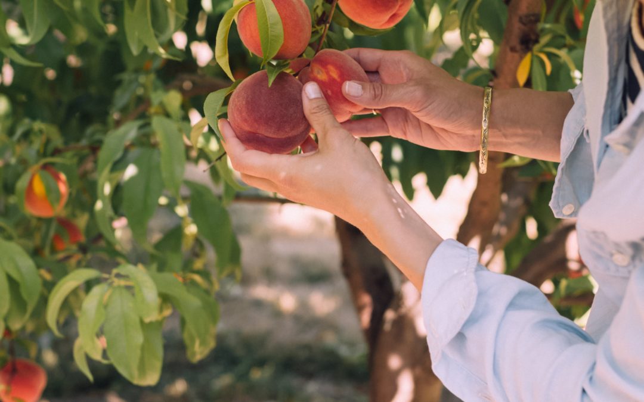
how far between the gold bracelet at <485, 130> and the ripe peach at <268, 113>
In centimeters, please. Approximately 22.7 cm.
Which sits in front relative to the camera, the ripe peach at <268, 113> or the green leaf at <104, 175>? The ripe peach.
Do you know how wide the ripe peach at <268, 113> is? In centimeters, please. Approximately 6.9 cm.
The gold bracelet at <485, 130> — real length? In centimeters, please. Approximately 8.1 cm.
